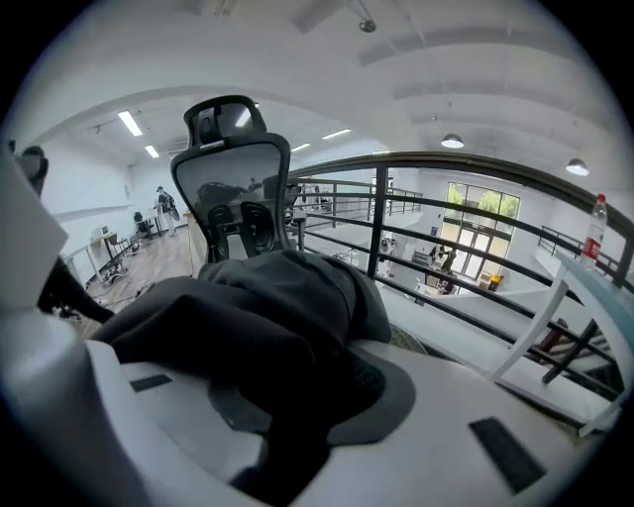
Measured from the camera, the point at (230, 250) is 60.5 cm away.
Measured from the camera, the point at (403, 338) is 39.5 cm away.
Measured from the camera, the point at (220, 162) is 43.7 cm away.
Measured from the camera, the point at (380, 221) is 83.0 cm away.
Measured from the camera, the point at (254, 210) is 60.4 cm away.
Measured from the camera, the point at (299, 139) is 493.2 cm away.
